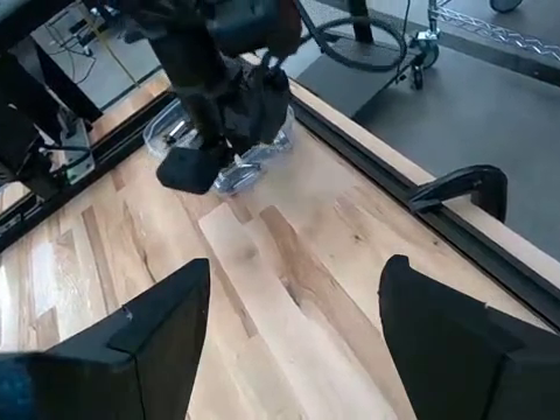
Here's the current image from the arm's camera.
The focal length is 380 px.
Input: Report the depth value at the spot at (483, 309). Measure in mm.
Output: The depth is 75 millimeters.
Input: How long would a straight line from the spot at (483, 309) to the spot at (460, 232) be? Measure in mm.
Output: They're about 286 millimeters apart.
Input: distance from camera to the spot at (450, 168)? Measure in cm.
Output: Roughly 124.5 centimeters.
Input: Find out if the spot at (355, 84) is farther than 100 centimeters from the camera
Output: yes
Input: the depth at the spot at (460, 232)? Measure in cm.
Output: The spot at (460, 232) sits about 33.6 centimeters away.
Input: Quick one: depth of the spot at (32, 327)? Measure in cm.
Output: It's about 47.9 centimeters away.
